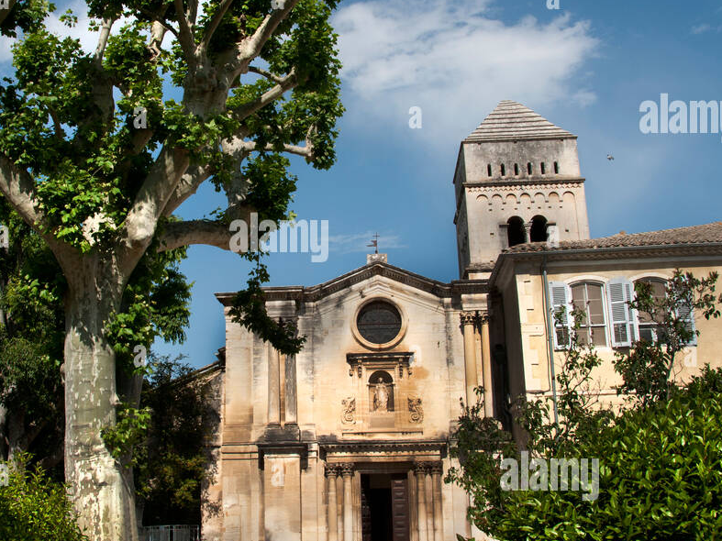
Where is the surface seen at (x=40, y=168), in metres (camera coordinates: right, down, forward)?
(-5.65, -1.81, 13.53)

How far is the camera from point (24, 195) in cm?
1371

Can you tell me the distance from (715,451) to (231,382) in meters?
27.5

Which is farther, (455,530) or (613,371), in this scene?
(455,530)

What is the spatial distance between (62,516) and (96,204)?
555 cm

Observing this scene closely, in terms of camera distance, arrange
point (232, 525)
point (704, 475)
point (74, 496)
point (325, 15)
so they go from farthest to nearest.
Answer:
point (232, 525) > point (325, 15) > point (74, 496) > point (704, 475)

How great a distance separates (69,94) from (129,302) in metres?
4.00

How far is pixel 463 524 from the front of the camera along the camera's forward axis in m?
30.5

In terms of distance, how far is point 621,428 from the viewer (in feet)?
21.4

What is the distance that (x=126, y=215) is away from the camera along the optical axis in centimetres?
1379

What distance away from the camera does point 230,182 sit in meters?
16.1

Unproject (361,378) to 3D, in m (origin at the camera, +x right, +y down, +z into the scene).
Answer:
(0.00, 4.36, 32.22)

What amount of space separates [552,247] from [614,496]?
21.0 meters

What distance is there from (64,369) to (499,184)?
2999cm

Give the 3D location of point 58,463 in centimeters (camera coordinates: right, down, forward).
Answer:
(-1122, 717, 2840)

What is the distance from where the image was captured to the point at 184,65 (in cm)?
1504

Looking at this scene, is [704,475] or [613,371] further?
[613,371]

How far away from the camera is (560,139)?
41.9 meters

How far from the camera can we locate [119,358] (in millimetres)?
14746

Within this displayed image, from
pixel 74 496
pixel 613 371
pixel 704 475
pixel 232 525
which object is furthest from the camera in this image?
pixel 232 525

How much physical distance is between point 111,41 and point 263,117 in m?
3.52

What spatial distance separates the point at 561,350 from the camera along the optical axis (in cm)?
2398
